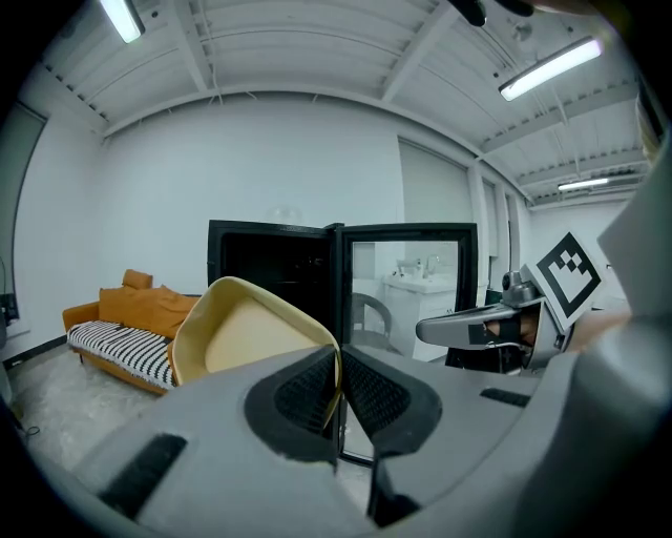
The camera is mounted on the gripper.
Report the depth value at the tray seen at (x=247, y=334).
About 13.8 cm.
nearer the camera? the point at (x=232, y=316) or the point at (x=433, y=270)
The point at (x=232, y=316) is closer to the camera.
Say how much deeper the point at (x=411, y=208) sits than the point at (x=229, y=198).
Around 57.6 cm, I think.
